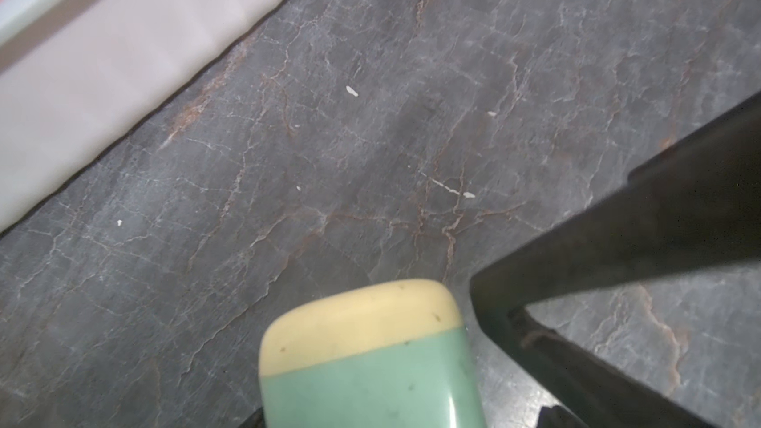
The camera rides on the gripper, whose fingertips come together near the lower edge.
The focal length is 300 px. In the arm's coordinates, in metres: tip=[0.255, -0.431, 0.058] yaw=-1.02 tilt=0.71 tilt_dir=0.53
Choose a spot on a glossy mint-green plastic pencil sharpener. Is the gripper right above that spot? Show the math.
Glossy mint-green plastic pencil sharpener: pixel (371, 397)
Going straight down, the gripper lands at: (407, 418)
Offset right in the picture: about -0.009 m
Offset up in the picture: about 0.012 m
Picture right, in the arm's axes = (cos(yaw), sin(yaw)) = (cos(-1.02), sin(-1.02)) = (0.523, -0.852)
Picture up, in the arm's axes = (-sin(yaw), cos(yaw)) = (0.852, 0.523)
Move = offset right * picture right + offset up * picture up = -0.009 * (0.523, -0.852) + 0.012 * (0.852, 0.523) = (0.006, 0.014) m
New position = tip + move = (0.255, -0.431) + (0.006, 0.014) = (0.261, -0.417) m
Distance to move = sqrt(0.006^2 + 0.014^2) = 0.015 m
Lined up (within 0.02 m)? 0.015 < 0.02, so yes
